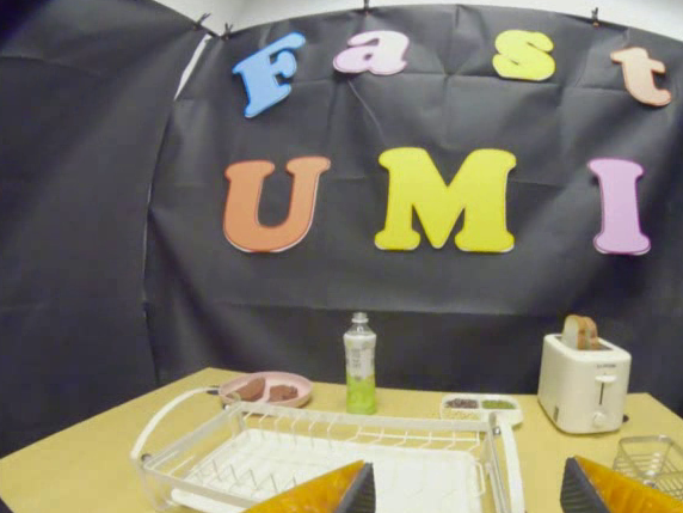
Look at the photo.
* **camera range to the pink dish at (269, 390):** 79 cm
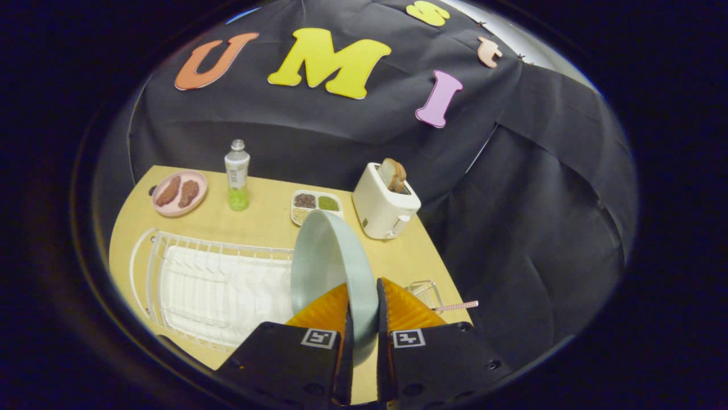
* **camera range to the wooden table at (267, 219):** 46 cm
